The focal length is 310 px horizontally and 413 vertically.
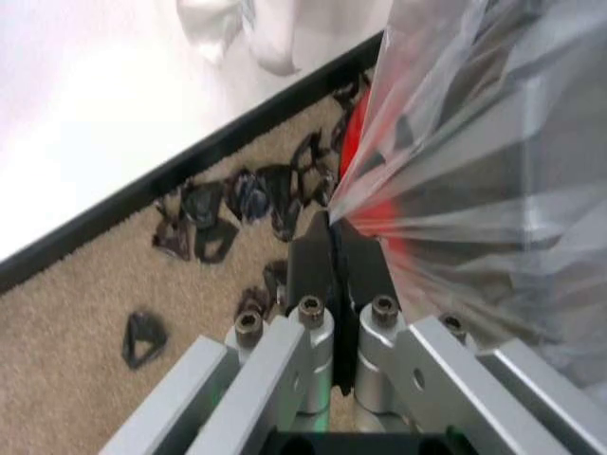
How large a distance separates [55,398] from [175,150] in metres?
0.314

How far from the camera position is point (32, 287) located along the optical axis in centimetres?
47.7

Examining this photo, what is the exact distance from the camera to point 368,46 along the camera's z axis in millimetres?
497

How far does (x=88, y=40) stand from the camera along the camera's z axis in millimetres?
293

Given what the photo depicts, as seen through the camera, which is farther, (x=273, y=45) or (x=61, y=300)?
(x=61, y=300)

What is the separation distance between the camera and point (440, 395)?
0.232 ft

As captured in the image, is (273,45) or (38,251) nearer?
(273,45)

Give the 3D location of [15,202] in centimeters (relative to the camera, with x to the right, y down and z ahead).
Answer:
(-35.5, -2.5, 37.8)

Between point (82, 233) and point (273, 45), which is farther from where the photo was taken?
point (82, 233)

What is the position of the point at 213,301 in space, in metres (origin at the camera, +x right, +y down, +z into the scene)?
(-0.132, 0.080, 0.457)

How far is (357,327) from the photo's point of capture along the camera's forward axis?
3.80 inches

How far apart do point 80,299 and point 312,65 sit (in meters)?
0.444

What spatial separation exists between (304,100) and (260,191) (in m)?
0.136

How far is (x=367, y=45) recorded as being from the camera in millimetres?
494

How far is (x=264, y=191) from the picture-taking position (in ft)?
1.626

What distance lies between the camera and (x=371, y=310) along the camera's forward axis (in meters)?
0.096

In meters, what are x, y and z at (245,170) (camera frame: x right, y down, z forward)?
(-0.094, -0.073, 0.504)

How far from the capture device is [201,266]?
0.473m

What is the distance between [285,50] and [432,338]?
0.789 feet

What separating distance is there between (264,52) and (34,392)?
482 mm

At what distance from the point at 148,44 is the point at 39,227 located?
26.8 cm
